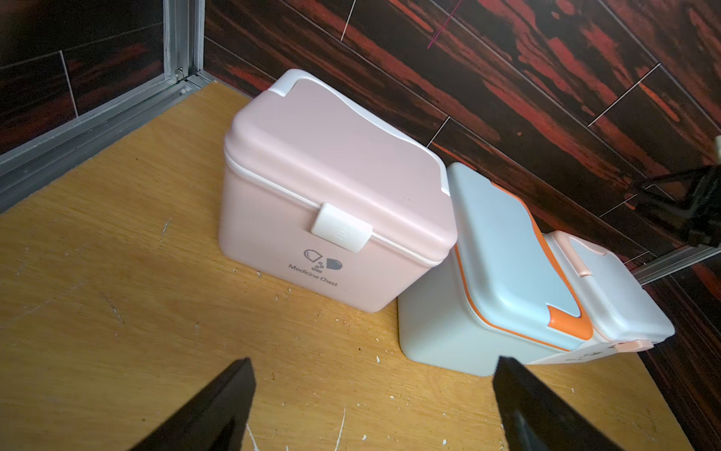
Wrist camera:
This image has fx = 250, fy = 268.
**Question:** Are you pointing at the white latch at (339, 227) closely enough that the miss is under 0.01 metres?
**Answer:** no

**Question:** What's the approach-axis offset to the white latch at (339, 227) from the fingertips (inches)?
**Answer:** 5.0 inches or so.

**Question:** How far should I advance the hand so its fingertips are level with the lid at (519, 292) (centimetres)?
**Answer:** Something like 11.9 centimetres.

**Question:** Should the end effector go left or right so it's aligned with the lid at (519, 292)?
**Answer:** Right!

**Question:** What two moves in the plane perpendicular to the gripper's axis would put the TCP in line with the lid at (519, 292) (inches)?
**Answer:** It's 5.4 inches to the right and 2.5 inches down.

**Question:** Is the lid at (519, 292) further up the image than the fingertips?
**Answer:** Yes.

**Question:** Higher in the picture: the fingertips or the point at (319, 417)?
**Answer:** The fingertips are higher in the picture.

